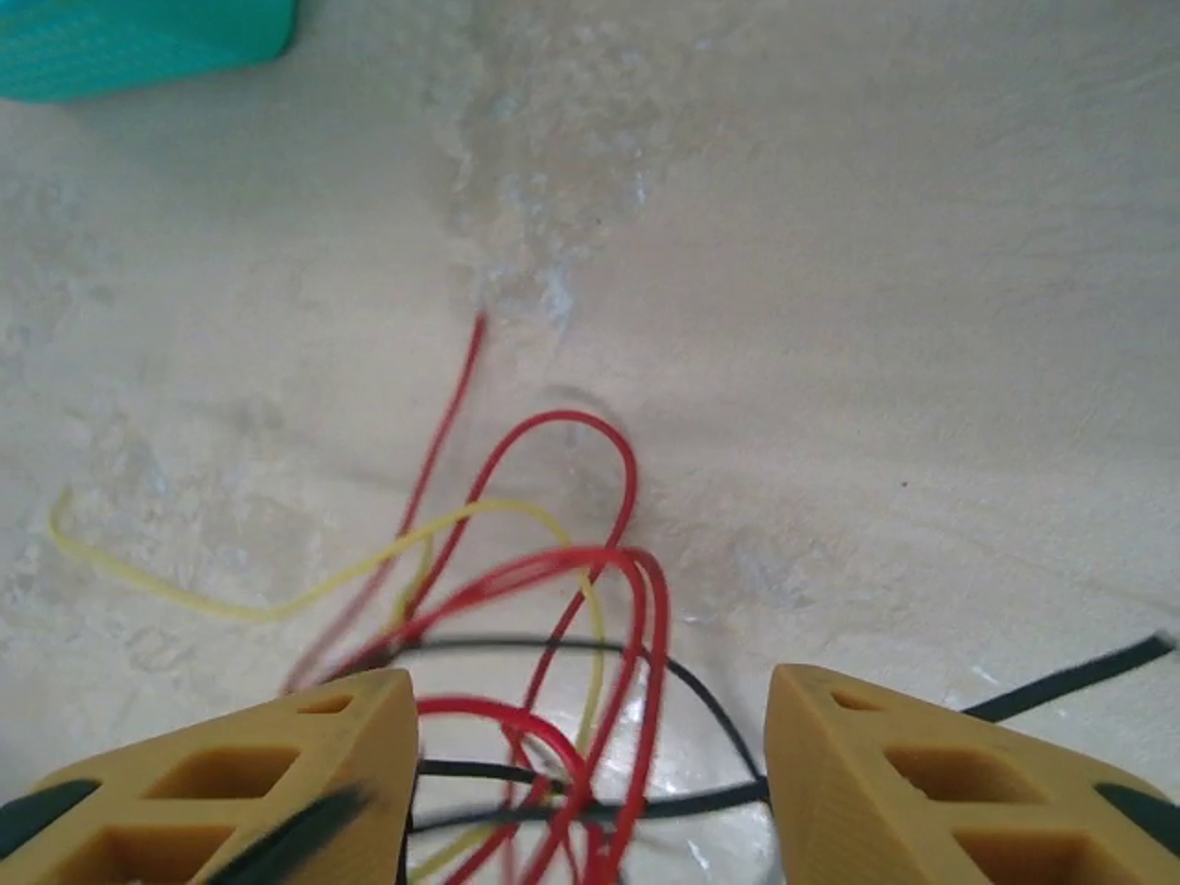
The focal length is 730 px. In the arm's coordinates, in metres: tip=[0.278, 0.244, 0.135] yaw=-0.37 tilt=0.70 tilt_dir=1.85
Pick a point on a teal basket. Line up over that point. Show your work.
Teal basket: at (67, 50)
Spot straight below the gripper: (793, 587)
Gap right in the picture ≈ -0.260 m
Gap up in the picture ≈ 0.197 m
Picture right, in the arm's axes = (cos(yaw), sin(yaw)) = (cos(-0.37), sin(-0.37)) = (0.932, -0.362)
Picture up, in the arm's axes = (-sin(yaw), cos(yaw)) = (0.362, 0.932)
Move = gap right × picture right + gap up × picture up = -0.260 × (0.932, -0.362) + 0.197 × (0.362, 0.932) = (-0.171, 0.278) m
New position = tip + move = (0.278, 0.244) + (-0.171, 0.278) = (0.107, 0.522) m
Length of the move = √((-0.171)² + 0.278²) = 0.326 m
Already lined up (within 0.02 m)? 0.326 ≥ 0.02, so no
